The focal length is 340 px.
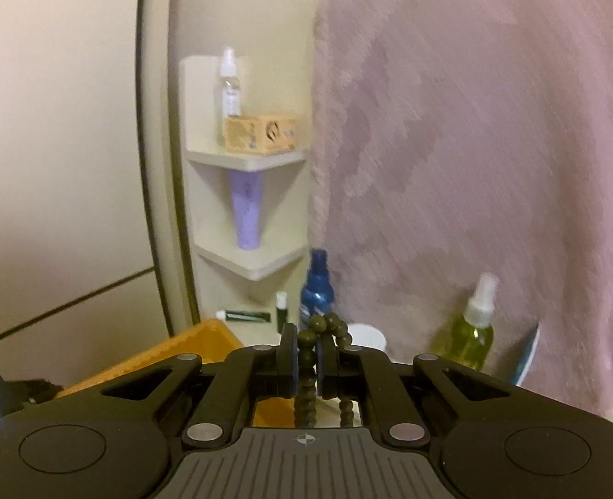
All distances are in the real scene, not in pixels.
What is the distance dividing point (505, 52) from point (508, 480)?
1.019 ft

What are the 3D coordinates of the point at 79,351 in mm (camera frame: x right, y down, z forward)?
(-448, 202, 553)

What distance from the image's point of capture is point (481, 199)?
290 millimetres

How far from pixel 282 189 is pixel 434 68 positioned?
257mm

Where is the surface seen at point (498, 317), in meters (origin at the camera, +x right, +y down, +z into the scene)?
(0.200, 0.070, 0.314)

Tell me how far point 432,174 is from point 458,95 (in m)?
0.08

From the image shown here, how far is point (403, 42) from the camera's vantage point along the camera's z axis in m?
0.28

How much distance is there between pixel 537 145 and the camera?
0.783ft

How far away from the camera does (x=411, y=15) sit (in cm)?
26.3

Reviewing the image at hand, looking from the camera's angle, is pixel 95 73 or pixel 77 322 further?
pixel 77 322

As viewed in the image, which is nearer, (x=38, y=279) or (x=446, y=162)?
(x=446, y=162)

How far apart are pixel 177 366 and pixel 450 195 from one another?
297mm

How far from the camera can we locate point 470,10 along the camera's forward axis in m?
0.23

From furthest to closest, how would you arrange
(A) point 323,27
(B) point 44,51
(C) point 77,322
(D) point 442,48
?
(C) point 77,322
(B) point 44,51
(A) point 323,27
(D) point 442,48

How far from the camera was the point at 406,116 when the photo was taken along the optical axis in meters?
0.31

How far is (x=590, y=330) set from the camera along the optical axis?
24.9 centimetres

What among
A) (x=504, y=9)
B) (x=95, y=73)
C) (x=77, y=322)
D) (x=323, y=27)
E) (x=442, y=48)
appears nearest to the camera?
(x=504, y=9)

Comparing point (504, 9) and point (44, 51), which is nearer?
point (504, 9)

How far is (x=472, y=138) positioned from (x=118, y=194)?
0.57 m

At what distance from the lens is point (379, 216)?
1.212 feet

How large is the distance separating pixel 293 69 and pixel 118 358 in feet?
2.12

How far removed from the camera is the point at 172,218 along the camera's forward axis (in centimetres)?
59.8

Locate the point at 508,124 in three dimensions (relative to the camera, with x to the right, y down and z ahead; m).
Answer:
(0.176, -0.108, 0.249)
